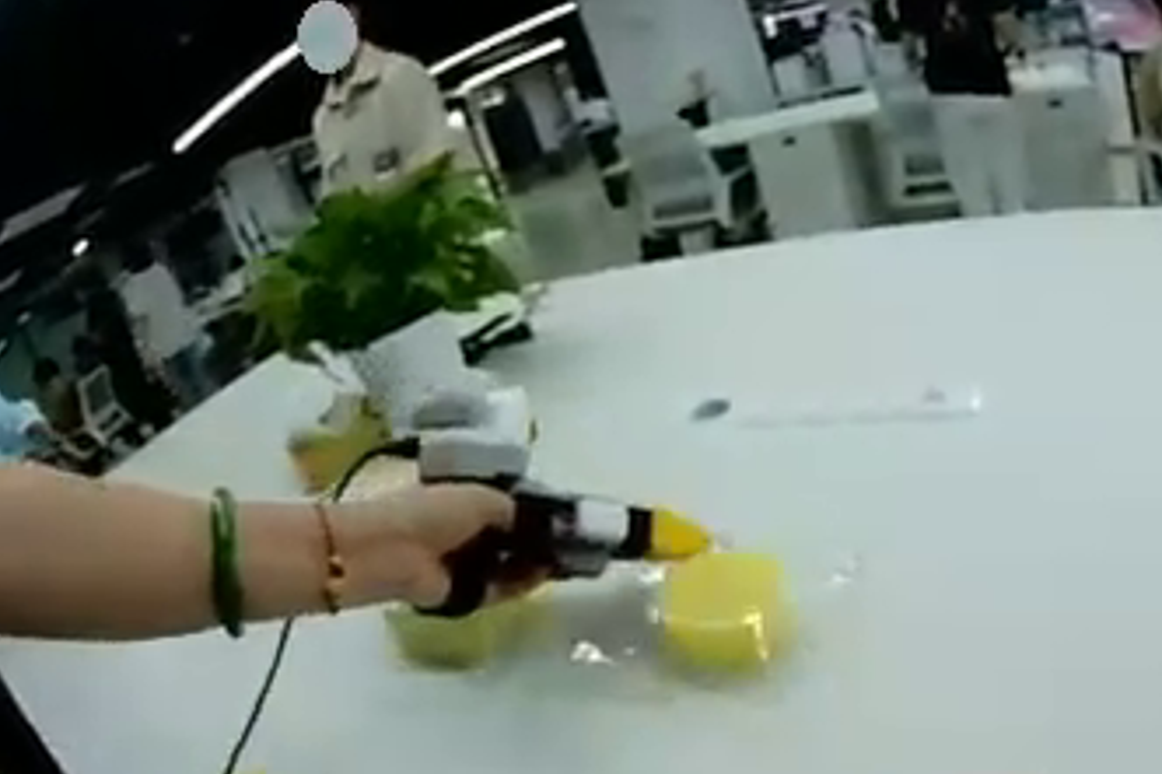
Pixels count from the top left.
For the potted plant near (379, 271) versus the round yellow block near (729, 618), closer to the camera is the round yellow block.
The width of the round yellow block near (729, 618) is 70 millimetres.
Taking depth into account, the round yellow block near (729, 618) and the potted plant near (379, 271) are 669 millimetres apart.
